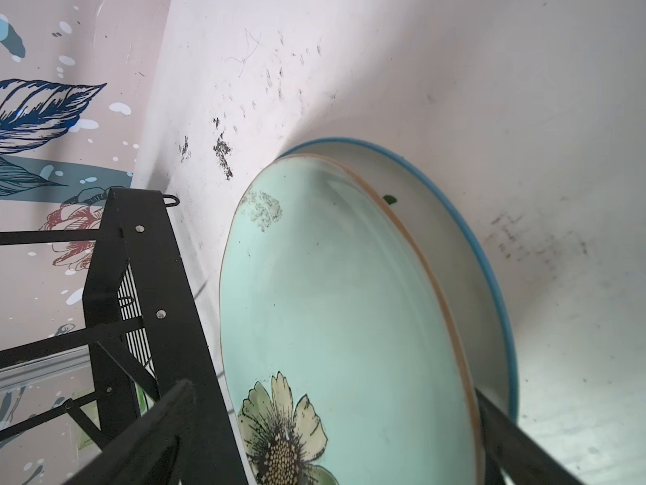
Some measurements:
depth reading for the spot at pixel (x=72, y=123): 41 centimeters.
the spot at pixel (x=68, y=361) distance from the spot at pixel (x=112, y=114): 74 centimeters.
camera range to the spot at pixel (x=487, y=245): 13 centimeters.
